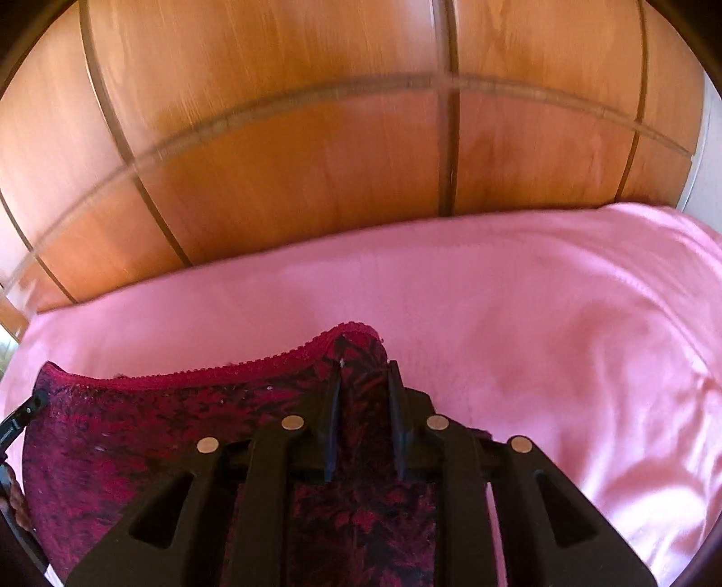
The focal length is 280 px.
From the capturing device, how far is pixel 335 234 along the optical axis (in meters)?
0.36

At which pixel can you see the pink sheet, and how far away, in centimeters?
[564,325], 19.5 centimeters

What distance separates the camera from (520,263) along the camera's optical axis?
253mm

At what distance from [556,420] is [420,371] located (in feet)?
0.38

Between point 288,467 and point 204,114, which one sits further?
point 204,114

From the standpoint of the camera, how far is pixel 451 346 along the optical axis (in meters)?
0.20

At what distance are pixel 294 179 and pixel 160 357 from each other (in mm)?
256

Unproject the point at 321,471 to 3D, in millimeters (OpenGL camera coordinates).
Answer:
(-10, -46, -64)

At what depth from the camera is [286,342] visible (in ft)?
0.78

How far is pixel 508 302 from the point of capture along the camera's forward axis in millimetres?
223

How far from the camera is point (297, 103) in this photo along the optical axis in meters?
0.23

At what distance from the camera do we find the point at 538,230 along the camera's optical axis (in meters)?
0.29

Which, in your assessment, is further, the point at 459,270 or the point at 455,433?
the point at 459,270

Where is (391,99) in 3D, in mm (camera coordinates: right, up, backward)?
(33, 206, -228)

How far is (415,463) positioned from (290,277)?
0.26 meters

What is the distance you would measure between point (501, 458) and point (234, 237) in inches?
14.70

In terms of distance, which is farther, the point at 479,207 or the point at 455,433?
the point at 479,207

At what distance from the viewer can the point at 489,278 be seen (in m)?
0.24
